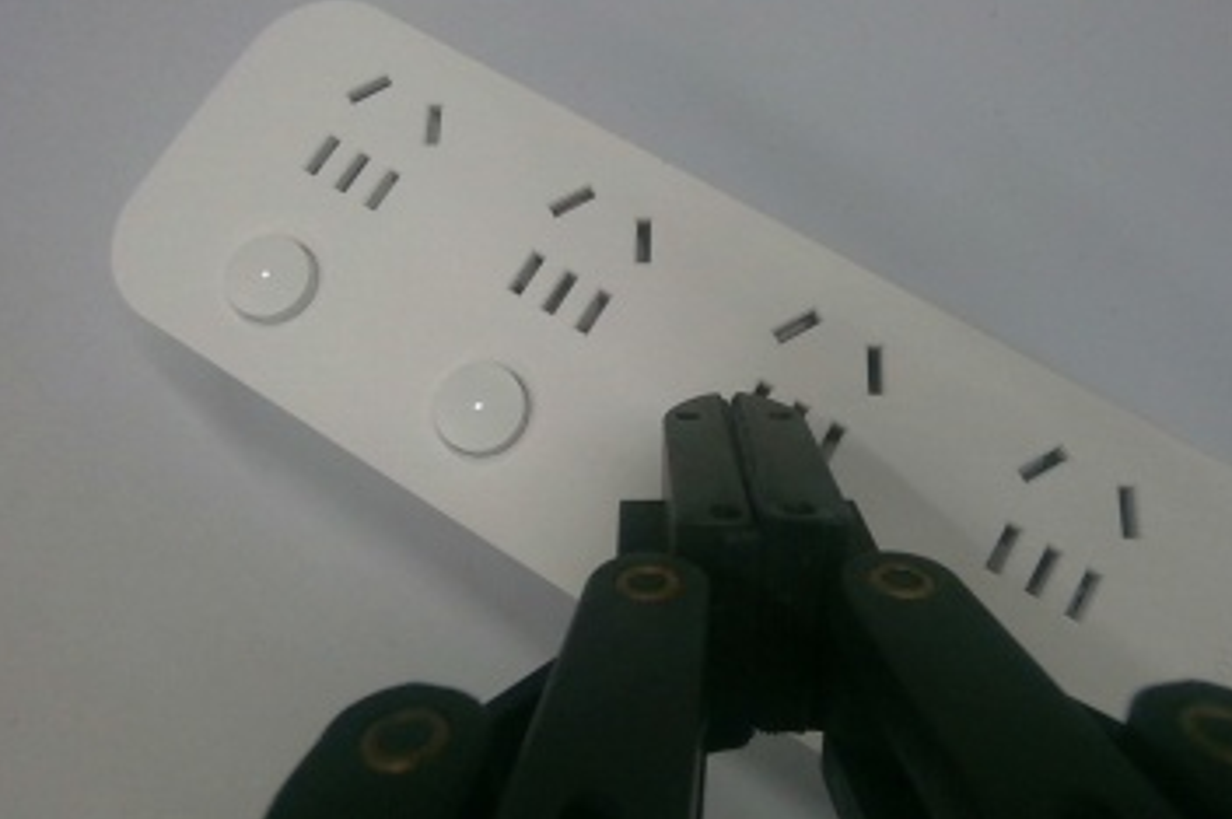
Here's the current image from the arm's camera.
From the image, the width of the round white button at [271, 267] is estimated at 1.5cm.
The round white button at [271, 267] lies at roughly 12.2cm from the camera.
